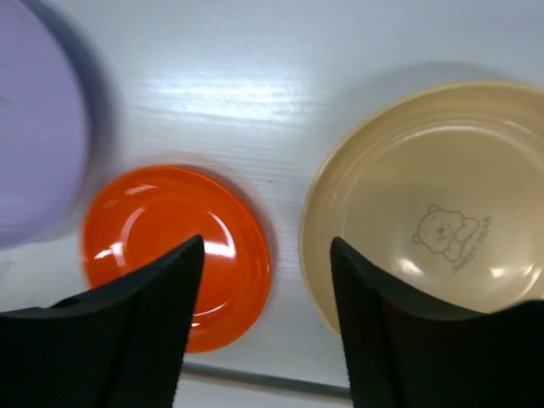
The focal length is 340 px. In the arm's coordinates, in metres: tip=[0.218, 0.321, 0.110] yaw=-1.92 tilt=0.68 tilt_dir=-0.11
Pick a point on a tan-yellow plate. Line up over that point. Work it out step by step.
Tan-yellow plate: pixel (433, 189)
Where the gripper would land: (297, 200)
Error right in the picture ≈ 0.093 m
Error up in the picture ≈ 0.010 m
Picture right, in the arm's axes = (cos(yaw), sin(yaw)) = (cos(-1.92), sin(-1.92)) = (-0.342, -0.940)
Picture up, in the arm's axes = (-sin(yaw), cos(yaw)) = (0.940, -0.342)
Move = error right × picture right + error up × picture up = 0.093 × (-0.342, -0.940) + 0.010 × (0.940, -0.342) = (-0.022, -0.091) m
Target = tip + move = (0.218, 0.321) + (-0.022, -0.091) = (0.196, 0.230) m
Length of the move = √((-0.022)² + (-0.091)²) = 0.094 m
Lined up already (within 0.02 m)? 0.094 ≥ 0.02, so no
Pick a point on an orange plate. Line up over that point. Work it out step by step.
Orange plate: pixel (157, 206)
Where the gripper would land: (297, 200)
Error right in the picture ≈ -0.104 m
Error up in the picture ≈ -0.007 m
Picture right, in the arm's axes = (cos(yaw), sin(yaw)) = (cos(-1.92), sin(-1.92)) = (-0.342, -0.940)
Picture up, in the arm's axes = (-sin(yaw), cos(yaw)) = (0.940, -0.342)
Move = error right × picture right + error up × picture up = -0.104 × (-0.342, -0.940) + (-0.007) × (0.940, -0.342) = (0.029, 0.100) m
Target = tip + move = (0.218, 0.321) + (0.029, 0.100) = (0.247, 0.421) m
Length of the move = √(0.029² + 0.100²) = 0.104 m
Lined up already (within 0.02 m)? 0.104 ≥ 0.02, so no
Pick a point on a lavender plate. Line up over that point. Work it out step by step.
Lavender plate: pixel (44, 129)
Where the gripper would land: (297, 200)
Error right in the picture ≈ -0.197 m
Error up in the picture ≈ 0.050 m
Picture right, in the arm's axes = (cos(yaw), sin(yaw)) = (cos(-1.92), sin(-1.92)) = (-0.342, -0.940)
Picture up, in the arm's axes = (-sin(yaw), cos(yaw)) = (0.940, -0.342)
Move = error right × picture right + error up × picture up = -0.197 × (-0.342, -0.940) + 0.050 × (0.940, -0.342) = (0.114, 0.168) m
Target = tip + move = (0.218, 0.321) + (0.114, 0.168) = (0.332, 0.489) m
Length of the move = √(0.114² + 0.168²) = 0.203 m
Lined up already (within 0.02 m)? 0.203 ≥ 0.02, so no
